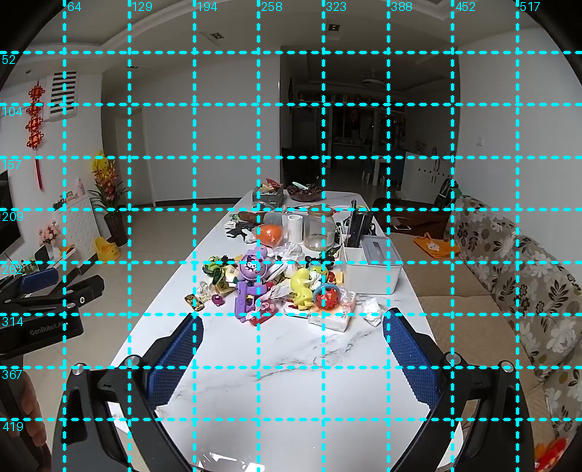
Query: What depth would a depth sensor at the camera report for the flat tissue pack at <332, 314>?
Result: Along the camera's viewing axis, the flat tissue pack at <332, 314> is 504 millimeters out.
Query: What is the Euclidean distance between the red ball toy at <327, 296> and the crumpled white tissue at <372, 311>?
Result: The 3D distance between the red ball toy at <327, 296> and the crumpled white tissue at <372, 311> comes to 128 millimeters.
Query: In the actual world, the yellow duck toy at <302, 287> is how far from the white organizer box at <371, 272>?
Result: From the yellow duck toy at <302, 287> to the white organizer box at <371, 272> it is 195 millimeters.
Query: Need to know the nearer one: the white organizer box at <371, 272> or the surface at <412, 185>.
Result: When the white organizer box at <371, 272> and the surface at <412, 185> are compared by distance to the camera, the closer is the white organizer box at <371, 272>.
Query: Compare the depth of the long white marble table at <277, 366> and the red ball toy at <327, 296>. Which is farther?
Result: Of the long white marble table at <277, 366> and the red ball toy at <327, 296>, the more remote from the camera is the red ball toy.
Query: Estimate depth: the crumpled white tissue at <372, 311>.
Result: Seen from the camera, the crumpled white tissue at <372, 311> lies at a depth of 518 millimeters.
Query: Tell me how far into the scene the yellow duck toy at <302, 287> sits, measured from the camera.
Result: In camera coordinates, the yellow duck toy at <302, 287> has a depth of 540 millimeters.
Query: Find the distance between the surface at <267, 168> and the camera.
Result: The z-distance from the camera to the surface at <267, 168> is 3214 millimeters.
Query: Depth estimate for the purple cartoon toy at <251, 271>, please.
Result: The distance between the camera and the purple cartoon toy at <251, 271> comes out to 568 millimeters.
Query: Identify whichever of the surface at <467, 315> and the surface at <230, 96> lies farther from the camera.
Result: Seen from the camera, of the surface at <467, 315> and the surface at <230, 96> the further one is the surface at <230, 96>.
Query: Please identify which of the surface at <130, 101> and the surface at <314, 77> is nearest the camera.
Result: Comparing the surface at <130, 101> with the surface at <314, 77>, the nearer to the camera is the surface at <130, 101>.
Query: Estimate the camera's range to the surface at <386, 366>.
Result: The depth of the surface at <386, 366> is 408 millimeters.
